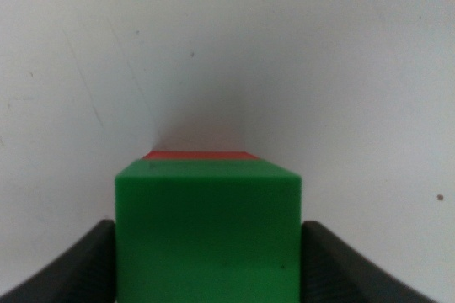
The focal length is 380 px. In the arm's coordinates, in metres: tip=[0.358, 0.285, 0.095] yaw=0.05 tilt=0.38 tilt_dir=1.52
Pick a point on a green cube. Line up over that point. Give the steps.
Green cube: at (209, 227)
Spot straight below the gripper: (203, 256)
Error right in the picture ≈ 0.001 m
Error up in the picture ≈ 0.011 m
Picture right, in the arm's axes = (cos(yaw), sin(yaw)) = (cos(0.05), sin(0.05)) = (0.999, 0.050)
Picture up, in the arm's axes = (-sin(yaw), cos(yaw)) = (-0.050, 0.999)
Move = error right * picture right + error up * picture up = 0.001 * (0.999, 0.050) + 0.011 * (-0.050, 0.999) = (0.000, 0.011) m
New position = tip + move = (0.358, 0.285) + (0.000, 0.011) = (0.358, 0.296) m
Length of the move = sqrt(0.000^2 + 0.011^2) = 0.011 m
Lined up before the move (within 0.02 m)? 0.011 < 0.02, so yes
